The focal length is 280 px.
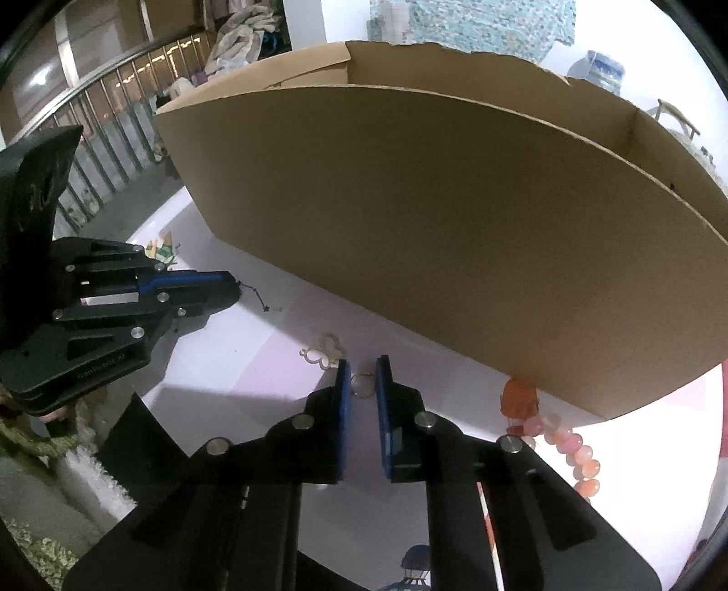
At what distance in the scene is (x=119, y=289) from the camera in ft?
0.40

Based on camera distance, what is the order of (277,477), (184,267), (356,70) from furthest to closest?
(356,70) > (184,267) > (277,477)

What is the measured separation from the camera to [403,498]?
0.10 meters

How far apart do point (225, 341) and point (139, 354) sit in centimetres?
5.5

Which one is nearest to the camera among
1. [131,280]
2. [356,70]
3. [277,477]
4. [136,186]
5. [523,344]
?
[277,477]

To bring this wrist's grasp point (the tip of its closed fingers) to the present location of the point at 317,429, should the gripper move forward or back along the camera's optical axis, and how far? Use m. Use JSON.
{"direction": "back", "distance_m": 0.053}

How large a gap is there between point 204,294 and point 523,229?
0.15m

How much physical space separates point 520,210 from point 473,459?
67mm

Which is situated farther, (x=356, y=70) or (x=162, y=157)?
(x=162, y=157)

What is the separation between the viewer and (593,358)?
73mm

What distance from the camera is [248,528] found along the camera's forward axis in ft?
0.13

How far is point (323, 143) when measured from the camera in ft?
0.23

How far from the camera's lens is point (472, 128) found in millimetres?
45

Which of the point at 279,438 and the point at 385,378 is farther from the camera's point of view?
the point at 385,378

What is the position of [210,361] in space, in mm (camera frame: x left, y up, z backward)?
(85, -35, -140)

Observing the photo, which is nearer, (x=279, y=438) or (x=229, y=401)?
(x=279, y=438)

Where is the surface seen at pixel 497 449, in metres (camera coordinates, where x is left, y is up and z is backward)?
(-0.040, -0.043, -0.066)

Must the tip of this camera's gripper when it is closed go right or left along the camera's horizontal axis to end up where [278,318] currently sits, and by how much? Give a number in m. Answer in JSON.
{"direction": "left", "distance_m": 0.047}

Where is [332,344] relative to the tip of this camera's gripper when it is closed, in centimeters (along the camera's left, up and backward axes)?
(1.5, 1.4, -1.1)

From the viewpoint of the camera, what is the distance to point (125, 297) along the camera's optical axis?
16.9 cm

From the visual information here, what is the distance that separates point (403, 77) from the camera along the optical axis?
0.21 m

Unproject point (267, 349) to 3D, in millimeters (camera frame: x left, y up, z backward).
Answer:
(49, -26, -142)

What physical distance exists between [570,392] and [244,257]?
0.21 m

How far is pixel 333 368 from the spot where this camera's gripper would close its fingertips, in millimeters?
15

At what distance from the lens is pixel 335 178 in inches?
3.14

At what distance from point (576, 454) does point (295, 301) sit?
17.2 centimetres

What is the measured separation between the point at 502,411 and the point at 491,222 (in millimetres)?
93
